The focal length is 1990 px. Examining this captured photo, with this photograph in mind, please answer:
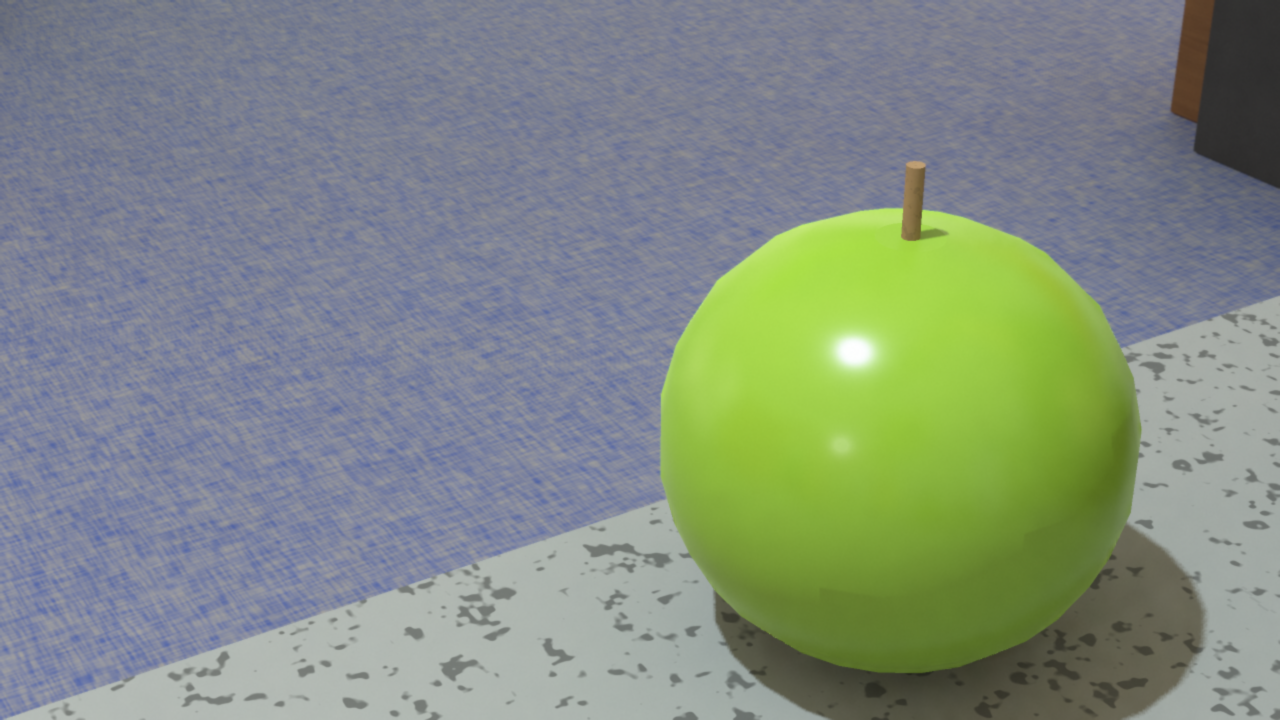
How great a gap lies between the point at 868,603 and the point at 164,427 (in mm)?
1616

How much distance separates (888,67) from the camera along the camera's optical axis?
266.4 cm

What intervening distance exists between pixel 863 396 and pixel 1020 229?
6.547 ft

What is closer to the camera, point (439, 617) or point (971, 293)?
point (971, 293)

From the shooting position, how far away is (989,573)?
24.7 centimetres

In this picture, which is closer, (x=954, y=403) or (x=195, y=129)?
(x=954, y=403)

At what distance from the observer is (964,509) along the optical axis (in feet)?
0.80

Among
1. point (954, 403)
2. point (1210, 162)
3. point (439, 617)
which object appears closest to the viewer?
point (954, 403)

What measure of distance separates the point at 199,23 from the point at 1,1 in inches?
12.71

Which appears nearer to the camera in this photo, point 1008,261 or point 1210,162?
point 1008,261

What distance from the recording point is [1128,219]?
2.22m

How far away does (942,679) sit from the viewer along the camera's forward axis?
0.28 metres

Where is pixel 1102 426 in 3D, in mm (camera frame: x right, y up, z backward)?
(58, -8, -251)

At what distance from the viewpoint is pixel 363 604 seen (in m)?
0.29

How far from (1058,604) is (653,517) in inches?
2.97

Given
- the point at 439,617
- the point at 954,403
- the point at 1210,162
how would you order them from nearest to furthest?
the point at 954,403
the point at 439,617
the point at 1210,162

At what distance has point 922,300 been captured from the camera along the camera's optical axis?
9.79 inches

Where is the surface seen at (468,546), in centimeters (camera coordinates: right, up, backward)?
(-14.0, -15.2, -162.7)

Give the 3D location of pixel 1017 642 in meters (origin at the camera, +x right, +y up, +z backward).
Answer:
(0.050, -0.037, -0.263)

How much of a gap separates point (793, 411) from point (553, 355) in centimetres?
168.2

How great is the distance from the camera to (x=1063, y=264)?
211.4 cm

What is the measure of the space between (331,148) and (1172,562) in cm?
216.5

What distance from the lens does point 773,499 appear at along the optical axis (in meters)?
0.25
